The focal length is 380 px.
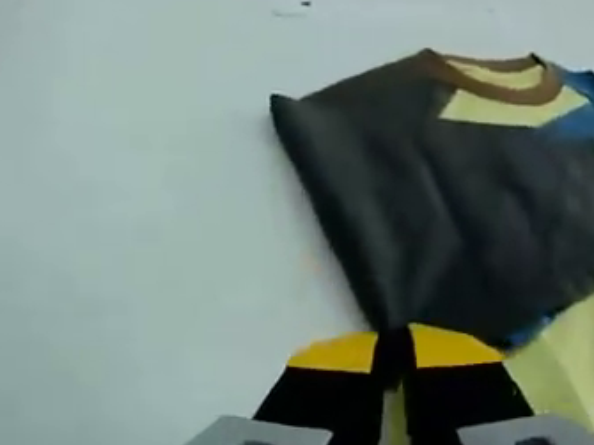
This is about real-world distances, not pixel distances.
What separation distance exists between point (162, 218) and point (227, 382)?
2.98 inches

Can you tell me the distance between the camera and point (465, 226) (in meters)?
0.15

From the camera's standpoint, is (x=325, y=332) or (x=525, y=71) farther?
(x=525, y=71)

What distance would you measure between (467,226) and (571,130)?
0.14 m

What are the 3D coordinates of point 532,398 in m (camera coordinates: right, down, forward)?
(0.081, 0.070, 0.110)

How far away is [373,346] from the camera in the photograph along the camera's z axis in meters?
0.10

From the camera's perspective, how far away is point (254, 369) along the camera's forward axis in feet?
0.41

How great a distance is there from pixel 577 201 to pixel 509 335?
0.328 ft

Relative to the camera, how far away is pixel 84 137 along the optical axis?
190 mm

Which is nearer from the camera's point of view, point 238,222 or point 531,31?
point 238,222

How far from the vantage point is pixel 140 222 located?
0.16 metres

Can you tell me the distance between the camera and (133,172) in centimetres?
17.7

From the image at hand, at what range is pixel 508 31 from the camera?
314 mm

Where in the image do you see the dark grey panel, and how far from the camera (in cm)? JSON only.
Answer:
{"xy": [477, 206], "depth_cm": 16.1}

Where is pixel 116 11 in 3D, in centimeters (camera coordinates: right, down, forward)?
(-19.0, -18.7, 29.5)

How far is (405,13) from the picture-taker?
0.31 metres

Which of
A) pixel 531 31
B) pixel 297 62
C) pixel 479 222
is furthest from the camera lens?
pixel 531 31

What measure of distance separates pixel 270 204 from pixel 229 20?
198mm
